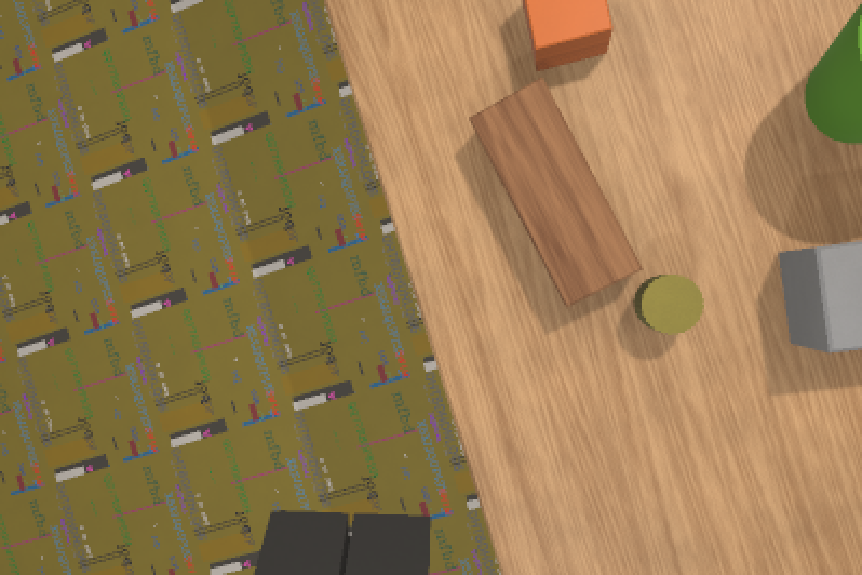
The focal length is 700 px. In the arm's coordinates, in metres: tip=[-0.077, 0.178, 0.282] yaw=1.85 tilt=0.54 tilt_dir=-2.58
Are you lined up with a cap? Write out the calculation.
Cap: at (668, 303)
Where the gripper would land: (497, 351)
Gap right in the image ≈ 0.082 m
Gap up in the image ≈ 0.031 m
Image right, in the arm's axes = (cos(yaw), sin(yaw)) = (cos(1.85), sin(1.85)) = (-0.276, 0.961)
Image up, in the arm's axes = (-sin(yaw), cos(yaw)) = (-0.961, -0.276)
Move = gap right * image right + gap up * image up = 0.082 * (-0.276, 0.961) + 0.031 * (-0.961, -0.276) = (-0.052, 0.070) m
Goal = tip + move = (-0.077, 0.178) + (-0.052, 0.070) = (-0.129, 0.248) m
Length of the move = sqrt((-0.052)^2 + 0.070^2) = 0.087 m
Lined up (within 0.02 m)? 0.087 >= 0.02, so no
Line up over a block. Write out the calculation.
Block: at (554, 193)
Where the gripper would land: (497, 351)
Gap right in the image ≈ 0.026 m
Gap up in the image ≈ 0.081 m
Image right, in the arm's axes = (cos(yaw), sin(yaw)) = (cos(1.85), sin(1.85)) = (-0.276, 0.961)
Image up, in the arm's axes = (-sin(yaw), cos(yaw)) = (-0.961, -0.276)
Move = gap right * image right + gap up * image up = 0.026 * (-0.276, 0.961) + 0.081 * (-0.961, -0.276) = (-0.085, 0.003) m
Goal = tip + move = (-0.077, 0.178) + (-0.085, 0.003) = (-0.162, 0.181) m
Length of the move = sqrt((-0.085)^2 + 0.003^2) = 0.085 m
Lined up before moving (within 0.02 m)? 0.085 >= 0.02, so no
